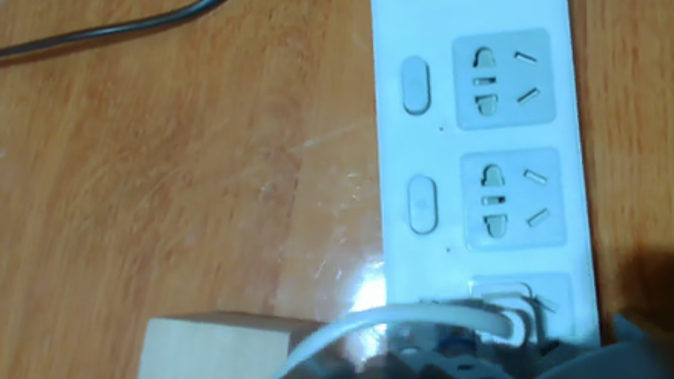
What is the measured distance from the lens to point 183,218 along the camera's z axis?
0.953ft

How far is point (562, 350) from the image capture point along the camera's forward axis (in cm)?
20.5

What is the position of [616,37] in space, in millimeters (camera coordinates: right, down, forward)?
(108, -59, 260)

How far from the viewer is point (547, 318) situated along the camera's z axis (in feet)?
0.705

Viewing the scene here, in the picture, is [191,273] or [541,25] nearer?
[541,25]

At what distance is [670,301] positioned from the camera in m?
0.242

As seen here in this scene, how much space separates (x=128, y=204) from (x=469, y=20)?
158 mm

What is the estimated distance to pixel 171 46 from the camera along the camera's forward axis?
0.304m

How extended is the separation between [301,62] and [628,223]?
0.145 meters

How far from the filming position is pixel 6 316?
0.302 metres

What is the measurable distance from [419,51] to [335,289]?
0.097 m

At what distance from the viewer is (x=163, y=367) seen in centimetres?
23.1

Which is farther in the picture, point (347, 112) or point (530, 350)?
point (347, 112)

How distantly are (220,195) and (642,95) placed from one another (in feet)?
0.561

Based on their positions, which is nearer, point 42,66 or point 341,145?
point 341,145

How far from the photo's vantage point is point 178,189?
0.293m

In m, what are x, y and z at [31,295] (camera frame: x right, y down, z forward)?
(-0.124, 0.043, 0.301)

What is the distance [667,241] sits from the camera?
245mm

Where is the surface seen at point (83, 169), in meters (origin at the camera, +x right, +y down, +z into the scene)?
(-0.105, -0.009, 0.304)

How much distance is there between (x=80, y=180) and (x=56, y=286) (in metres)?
0.044

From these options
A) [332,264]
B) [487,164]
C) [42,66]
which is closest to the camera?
[487,164]

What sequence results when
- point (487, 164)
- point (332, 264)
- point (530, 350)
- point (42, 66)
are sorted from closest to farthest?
point (530, 350), point (487, 164), point (332, 264), point (42, 66)

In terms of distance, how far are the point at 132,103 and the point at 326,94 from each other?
0.083 metres
